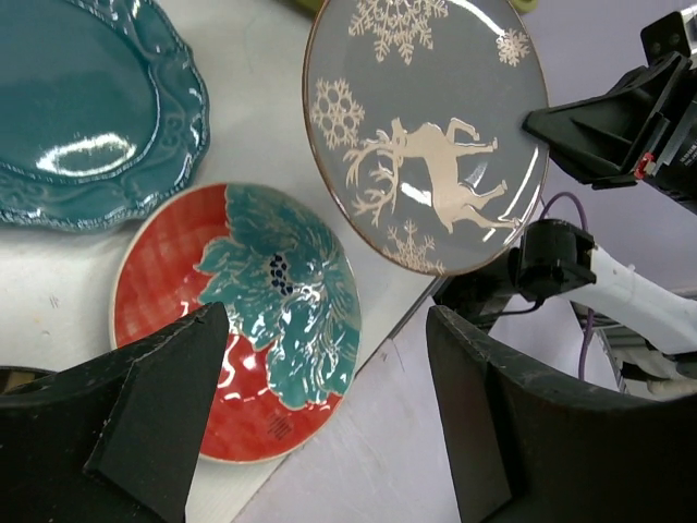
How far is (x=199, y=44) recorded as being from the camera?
371 millimetres

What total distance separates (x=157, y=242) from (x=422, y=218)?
0.600 feet

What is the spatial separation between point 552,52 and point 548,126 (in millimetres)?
421

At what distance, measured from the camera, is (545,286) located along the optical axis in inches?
19.10

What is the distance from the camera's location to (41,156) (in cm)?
27.2

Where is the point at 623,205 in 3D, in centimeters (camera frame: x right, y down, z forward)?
(47.7, -10.1, 71.2)

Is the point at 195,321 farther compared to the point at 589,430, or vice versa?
the point at 195,321

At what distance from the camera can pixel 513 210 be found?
12.63 inches

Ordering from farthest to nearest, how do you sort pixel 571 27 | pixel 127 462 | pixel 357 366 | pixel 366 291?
pixel 571 27, pixel 366 291, pixel 357 366, pixel 127 462

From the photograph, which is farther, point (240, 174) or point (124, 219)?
point (240, 174)

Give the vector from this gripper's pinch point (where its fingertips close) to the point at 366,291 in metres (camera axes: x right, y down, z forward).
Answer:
(0.033, 0.010, 0.303)

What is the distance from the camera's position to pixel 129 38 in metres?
0.32

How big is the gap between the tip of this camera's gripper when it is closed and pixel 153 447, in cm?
7.1

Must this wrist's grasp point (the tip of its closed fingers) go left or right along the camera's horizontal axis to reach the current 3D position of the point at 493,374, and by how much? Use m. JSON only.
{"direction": "right", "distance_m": 0.036}

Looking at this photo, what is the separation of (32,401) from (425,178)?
10.28 inches

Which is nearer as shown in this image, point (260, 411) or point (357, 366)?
point (260, 411)

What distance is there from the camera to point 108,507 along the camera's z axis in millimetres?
79

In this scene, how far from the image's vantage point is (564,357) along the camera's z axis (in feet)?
2.47

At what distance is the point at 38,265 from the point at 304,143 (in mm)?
257

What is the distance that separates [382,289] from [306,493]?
0.697 ft

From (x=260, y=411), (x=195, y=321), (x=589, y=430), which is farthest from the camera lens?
(x=260, y=411)

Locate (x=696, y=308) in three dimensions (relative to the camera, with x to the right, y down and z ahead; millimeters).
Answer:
(443, 54, 526)

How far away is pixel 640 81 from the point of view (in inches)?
12.48

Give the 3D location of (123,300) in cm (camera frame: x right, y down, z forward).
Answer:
(-13.8, 2.2, 27.2)

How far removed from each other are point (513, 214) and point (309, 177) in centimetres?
20.0

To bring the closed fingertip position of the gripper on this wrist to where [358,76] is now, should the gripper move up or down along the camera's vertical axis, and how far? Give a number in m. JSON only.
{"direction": "up", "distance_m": 0.130}

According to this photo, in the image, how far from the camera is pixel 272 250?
37.0cm
